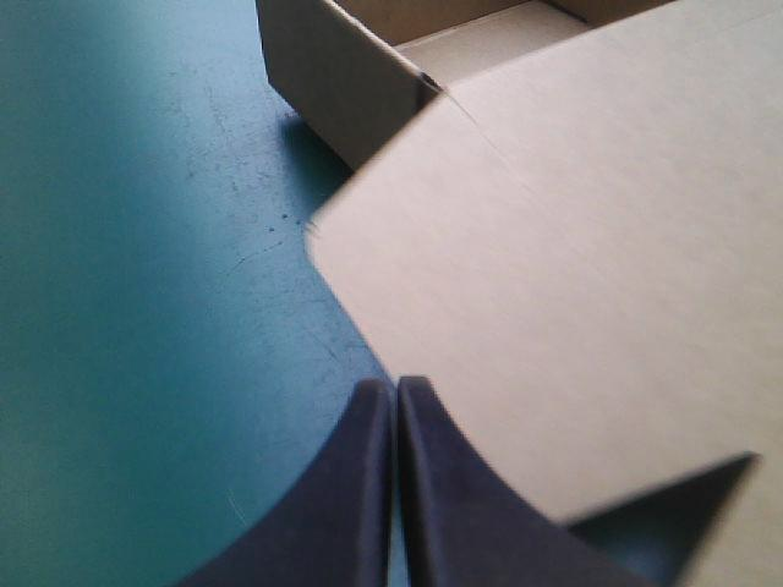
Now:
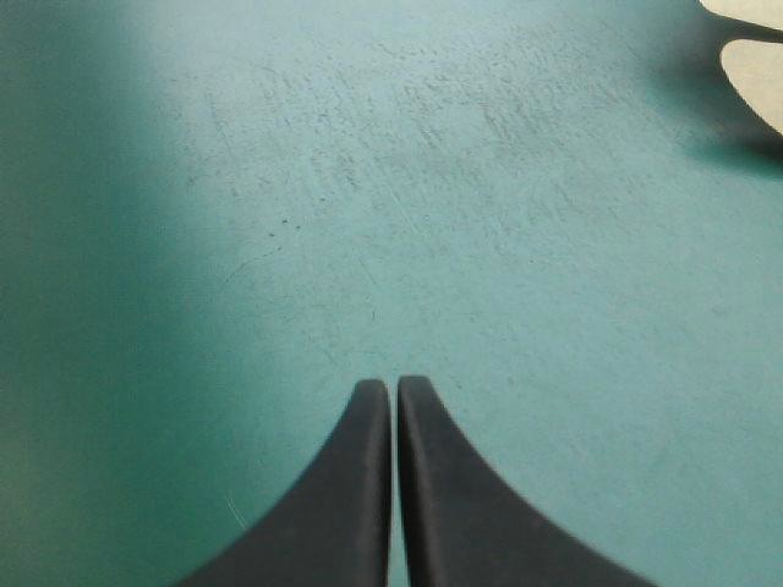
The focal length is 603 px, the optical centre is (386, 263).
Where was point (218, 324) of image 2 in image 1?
[218, 319]
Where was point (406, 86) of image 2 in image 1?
hidden
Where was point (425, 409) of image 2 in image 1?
on the gripper
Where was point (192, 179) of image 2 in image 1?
[192, 173]
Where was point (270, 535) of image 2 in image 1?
on the gripper
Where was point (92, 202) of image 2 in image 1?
[91, 196]
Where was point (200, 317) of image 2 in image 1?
[200, 311]
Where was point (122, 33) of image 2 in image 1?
[122, 27]
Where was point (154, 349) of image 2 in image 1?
[154, 343]
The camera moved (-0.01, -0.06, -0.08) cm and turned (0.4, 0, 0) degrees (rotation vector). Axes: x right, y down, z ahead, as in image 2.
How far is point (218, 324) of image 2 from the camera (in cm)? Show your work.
In image 1: (218, 319)
Lens distortion: small
Without the rotation = (218, 319) rotated by (-0.4, 0, 0) degrees = (218, 323)
Shift in y = 323 - 324 = -1 px, too small to triangulate
Depth by eye ≈ 32.8 cm
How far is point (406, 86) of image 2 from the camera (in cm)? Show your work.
In image 1: hidden, so can't triangulate
Depth by eye ≈ 47.9 cm
